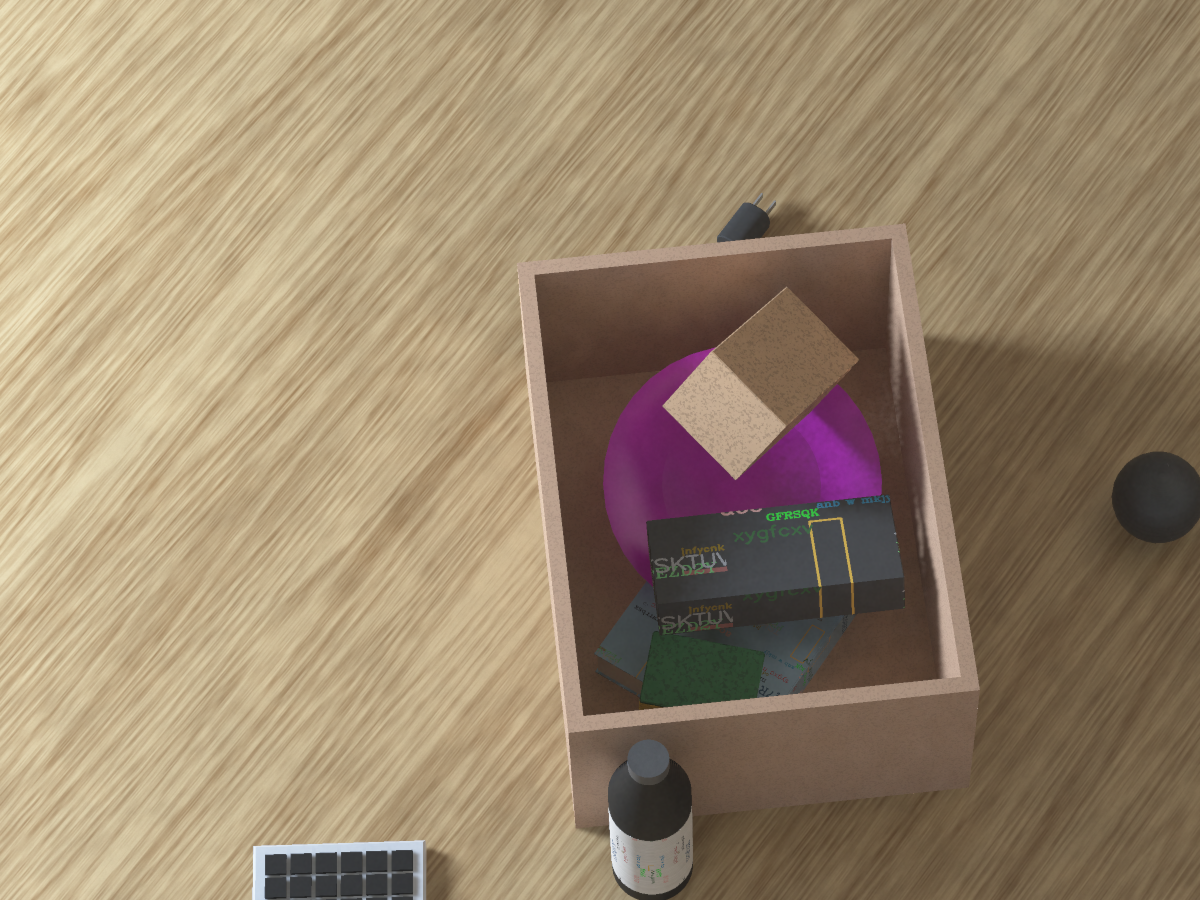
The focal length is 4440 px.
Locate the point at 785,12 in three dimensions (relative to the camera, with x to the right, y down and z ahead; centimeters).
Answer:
(15.5, -36.6, 371.6)

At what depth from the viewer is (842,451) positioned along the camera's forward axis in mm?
3434

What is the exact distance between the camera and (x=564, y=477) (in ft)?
11.500

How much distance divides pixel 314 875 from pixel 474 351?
1.557 ft

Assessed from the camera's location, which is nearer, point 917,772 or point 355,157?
point 917,772

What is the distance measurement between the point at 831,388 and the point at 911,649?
0.697 ft

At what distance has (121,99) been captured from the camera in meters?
3.692

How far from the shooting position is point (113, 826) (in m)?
3.373

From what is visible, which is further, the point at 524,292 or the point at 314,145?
the point at 314,145

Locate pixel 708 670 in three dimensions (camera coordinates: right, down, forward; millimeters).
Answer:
(81, 166, 3336)

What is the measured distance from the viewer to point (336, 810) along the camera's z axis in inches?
132.87

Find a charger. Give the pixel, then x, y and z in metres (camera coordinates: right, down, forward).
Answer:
[747, 222], at (0.119, -0.184, 3.586)

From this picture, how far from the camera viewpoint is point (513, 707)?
11.197 ft

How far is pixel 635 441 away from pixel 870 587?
230 mm

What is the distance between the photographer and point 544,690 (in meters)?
3.419

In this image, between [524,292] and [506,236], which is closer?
[524,292]

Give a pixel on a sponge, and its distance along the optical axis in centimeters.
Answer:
[698,672], 333.6 centimeters

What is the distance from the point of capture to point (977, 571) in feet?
11.347

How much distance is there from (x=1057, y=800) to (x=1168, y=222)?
0.525m
